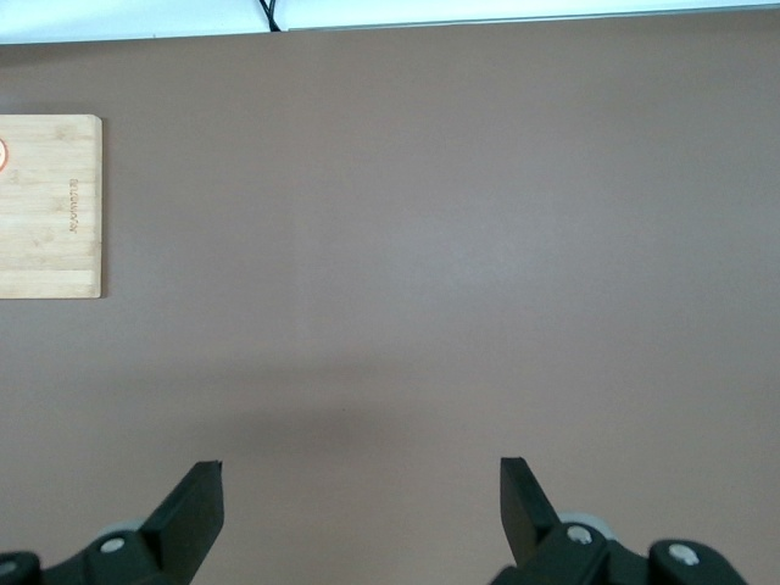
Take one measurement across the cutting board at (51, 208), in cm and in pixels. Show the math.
True span: about 23.8 cm
Edges: (51, 115), (51, 297)
Span in pixels = 297 - 115 = 182 px
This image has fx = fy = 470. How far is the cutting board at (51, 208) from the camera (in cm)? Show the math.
Distance = focal length * true span / span in pixels = 470 * 23.8 / 182 = 61.5 cm
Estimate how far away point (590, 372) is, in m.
0.602
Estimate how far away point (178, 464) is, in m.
0.609
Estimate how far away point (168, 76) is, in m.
0.619
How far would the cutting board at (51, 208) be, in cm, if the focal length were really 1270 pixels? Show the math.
Distance = focal length * true span / span in pixels = 1270 * 23.8 / 182 = 166.1 cm
